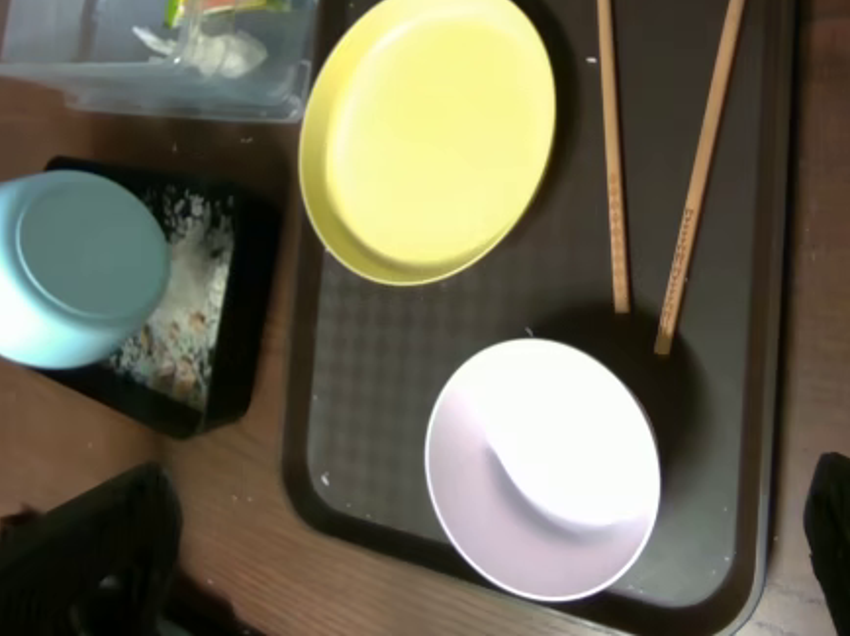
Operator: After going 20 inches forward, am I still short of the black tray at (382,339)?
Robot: no
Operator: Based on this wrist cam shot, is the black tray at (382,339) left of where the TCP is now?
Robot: yes
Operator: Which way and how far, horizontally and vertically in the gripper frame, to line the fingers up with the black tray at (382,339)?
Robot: left 2.5 inches and down 5.1 inches
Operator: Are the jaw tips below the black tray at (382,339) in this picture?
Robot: yes
